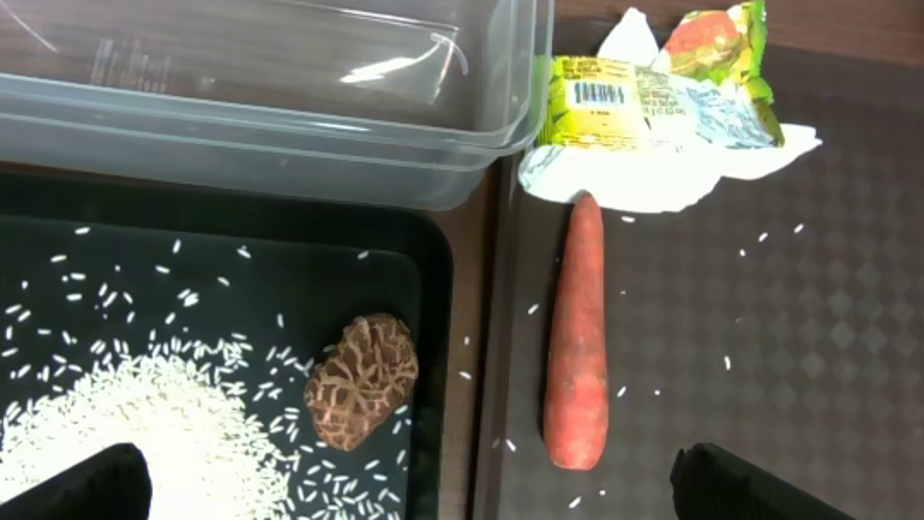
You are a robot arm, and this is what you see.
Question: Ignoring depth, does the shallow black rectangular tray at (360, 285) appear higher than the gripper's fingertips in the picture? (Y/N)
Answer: Y.

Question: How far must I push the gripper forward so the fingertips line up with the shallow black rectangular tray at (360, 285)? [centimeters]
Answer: Close to 17.9 centimeters.

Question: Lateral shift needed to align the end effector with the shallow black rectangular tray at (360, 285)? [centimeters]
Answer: Approximately 2.7 centimeters to the left.

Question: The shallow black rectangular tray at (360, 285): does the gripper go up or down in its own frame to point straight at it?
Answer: Move the gripper down.

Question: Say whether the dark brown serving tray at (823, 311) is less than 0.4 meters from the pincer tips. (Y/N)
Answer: Y

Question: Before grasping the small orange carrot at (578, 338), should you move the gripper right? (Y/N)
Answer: Y

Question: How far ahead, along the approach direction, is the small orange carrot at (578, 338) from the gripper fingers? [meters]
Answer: Looks like 0.150 meters.

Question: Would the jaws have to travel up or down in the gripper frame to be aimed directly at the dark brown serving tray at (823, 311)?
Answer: It's down.

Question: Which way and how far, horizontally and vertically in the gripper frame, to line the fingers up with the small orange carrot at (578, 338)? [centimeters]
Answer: Move 7.6 centimeters to the right and 6.8 centimeters down.

